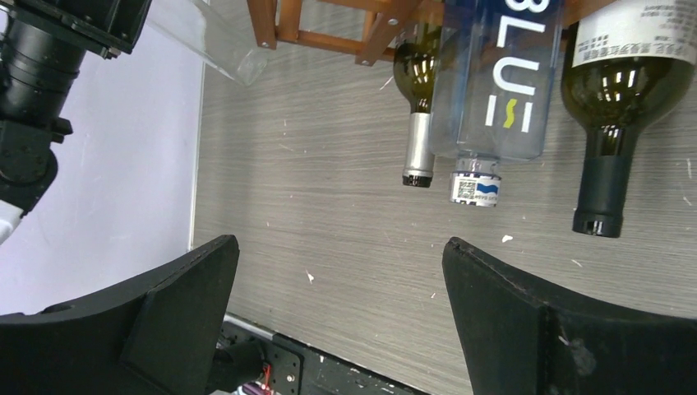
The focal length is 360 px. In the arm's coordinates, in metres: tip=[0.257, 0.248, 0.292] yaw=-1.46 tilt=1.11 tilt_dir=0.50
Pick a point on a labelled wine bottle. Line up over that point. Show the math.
Labelled wine bottle: at (630, 61)
Going straight down, the gripper lands at: (503, 239)
Error right in the image ≈ 0.109 m
Error up in the image ≈ 0.112 m
Image right, in the arm's axes = (cos(yaw), sin(yaw)) = (cos(-1.46), sin(-1.46)) = (0.111, -0.994)
Image up, in the arm's axes = (-sin(yaw), cos(yaw)) = (0.994, 0.111)
Move = error right * image right + error up * image up = 0.109 * (0.111, -0.994) + 0.112 * (0.994, 0.111) = (0.123, -0.096) m
Target = tip + move = (0.257, 0.248) + (0.123, -0.096) = (0.380, 0.152) m
Distance to move = sqrt(0.123^2 + (-0.096)^2) = 0.156 m
Lined up to begin with (within 0.02 m)? 0.156 >= 0.02, so no
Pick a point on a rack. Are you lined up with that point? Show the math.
Rack: at (270, 33)
Going straight down, the gripper lands at: (503, 239)
Error right in the image ≈ -0.150 m
Error up in the image ≈ 0.192 m
Image right, in the arm's axes = (cos(yaw), sin(yaw)) = (cos(-1.46), sin(-1.46)) = (0.111, -0.994)
Image up, in the arm's axes = (-sin(yaw), cos(yaw)) = (0.994, 0.111)
Move = error right * image right + error up * image up = -0.150 * (0.111, -0.994) + 0.192 * (0.994, 0.111) = (0.174, 0.170) m
Target = tip + move = (0.257, 0.248) + (0.174, 0.170) = (0.431, 0.418) m
Distance to move = sqrt(0.174^2 + 0.170^2) = 0.243 m
Lined up (within 0.02 m)? 0.243 >= 0.02, so no
